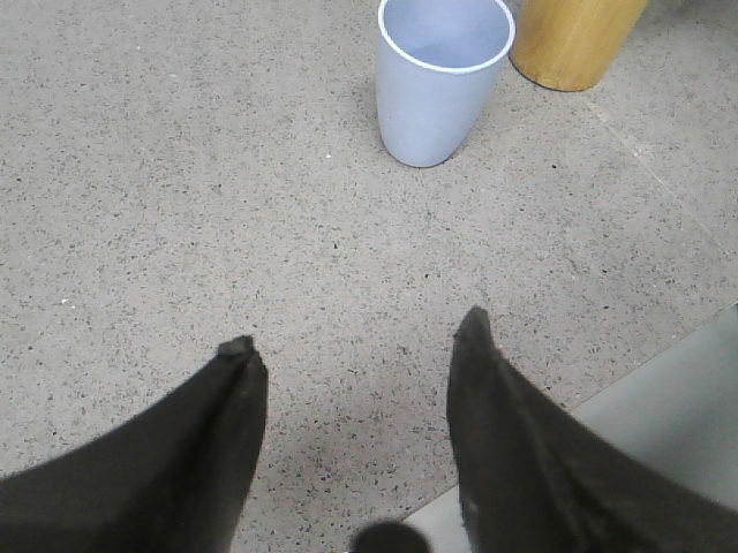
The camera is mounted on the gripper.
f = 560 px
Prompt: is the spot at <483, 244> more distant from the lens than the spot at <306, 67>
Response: No

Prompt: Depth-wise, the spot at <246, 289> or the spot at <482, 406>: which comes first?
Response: The spot at <482, 406>

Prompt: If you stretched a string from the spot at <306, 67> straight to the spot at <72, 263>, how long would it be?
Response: 222 millimetres

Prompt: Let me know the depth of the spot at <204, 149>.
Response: 399 millimetres

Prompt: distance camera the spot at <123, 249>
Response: 358 millimetres

